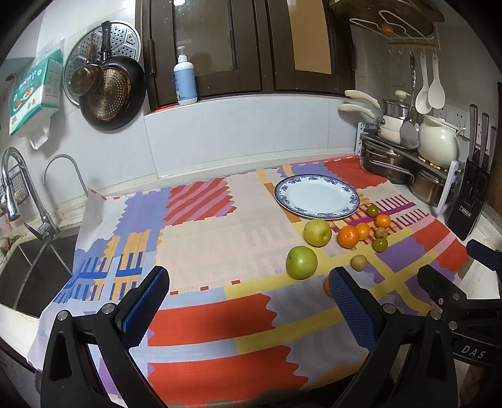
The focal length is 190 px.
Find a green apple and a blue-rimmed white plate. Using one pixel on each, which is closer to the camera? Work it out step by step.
Green apple: pixel (302, 260), depth ≈ 25.9 cm
Blue-rimmed white plate: pixel (311, 196), depth ≈ 47.1 cm
Depths: 25.9 < 47.1
Closer: green apple
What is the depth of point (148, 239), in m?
0.382
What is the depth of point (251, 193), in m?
0.509
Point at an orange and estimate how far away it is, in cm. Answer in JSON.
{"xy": [347, 238], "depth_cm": 30.2}
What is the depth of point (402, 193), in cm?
46.3
